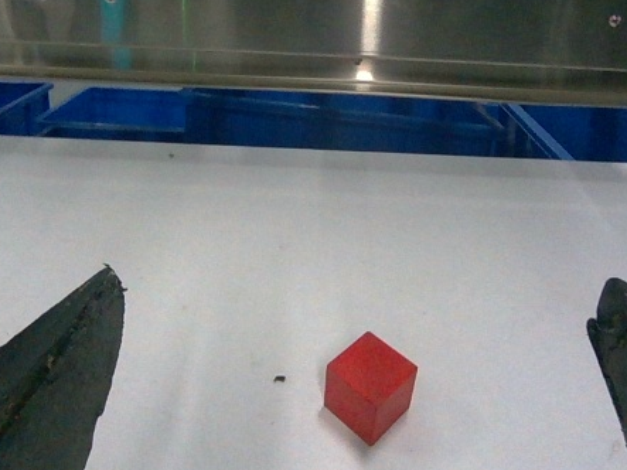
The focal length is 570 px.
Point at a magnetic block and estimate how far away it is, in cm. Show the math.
Position in the image: (370, 387)
Edge pixels: (338, 419), (398, 351)
Size in the image = sqrt((398 - 338)**2 + (419 - 351)**2) = 91 px
Actual size ~ 4.9 cm
Depth = focal length * actual size / size in the image = 570 * 4.9 / 91 = 30.7 cm
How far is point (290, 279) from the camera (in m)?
0.409
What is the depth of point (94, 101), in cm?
149.0
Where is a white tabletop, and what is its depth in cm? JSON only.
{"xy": [269, 222], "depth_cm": 46.5}
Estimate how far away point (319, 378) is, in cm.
33.4
